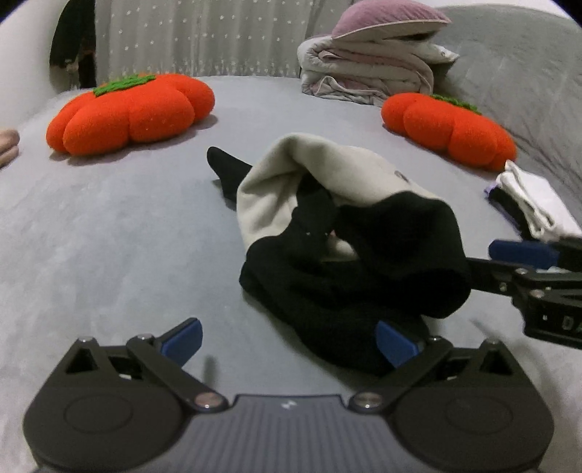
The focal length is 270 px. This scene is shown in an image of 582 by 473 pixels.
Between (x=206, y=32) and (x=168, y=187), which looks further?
(x=206, y=32)

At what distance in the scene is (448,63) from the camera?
2.542 feet

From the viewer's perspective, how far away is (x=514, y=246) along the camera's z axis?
14.6cm

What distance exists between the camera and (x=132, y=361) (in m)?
0.08

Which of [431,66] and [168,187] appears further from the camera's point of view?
[431,66]

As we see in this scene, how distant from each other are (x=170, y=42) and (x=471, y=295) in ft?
8.44

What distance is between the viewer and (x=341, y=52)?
0.75 m

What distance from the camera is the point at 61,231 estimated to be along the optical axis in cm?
23.2

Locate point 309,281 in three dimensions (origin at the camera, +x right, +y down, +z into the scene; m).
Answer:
(0.012, 0.015, 0.161)

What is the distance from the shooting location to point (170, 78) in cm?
45.1

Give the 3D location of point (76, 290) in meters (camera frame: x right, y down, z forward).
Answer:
(-0.185, 0.030, 0.183)

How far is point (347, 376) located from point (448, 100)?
69.0 cm

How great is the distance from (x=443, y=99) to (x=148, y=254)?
0.72m

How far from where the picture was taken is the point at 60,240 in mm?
221

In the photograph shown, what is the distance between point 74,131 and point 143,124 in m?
0.13

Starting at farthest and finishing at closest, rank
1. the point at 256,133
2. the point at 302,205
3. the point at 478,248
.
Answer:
1. the point at 256,133
2. the point at 478,248
3. the point at 302,205

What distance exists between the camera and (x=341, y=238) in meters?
0.19

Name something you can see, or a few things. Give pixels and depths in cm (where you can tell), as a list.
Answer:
- purple pillow (385, 18)
- bed (108, 237): 23.5 cm
- curtain (204, 36): 159.7 cm
- garment (346, 233): 19.0 cm
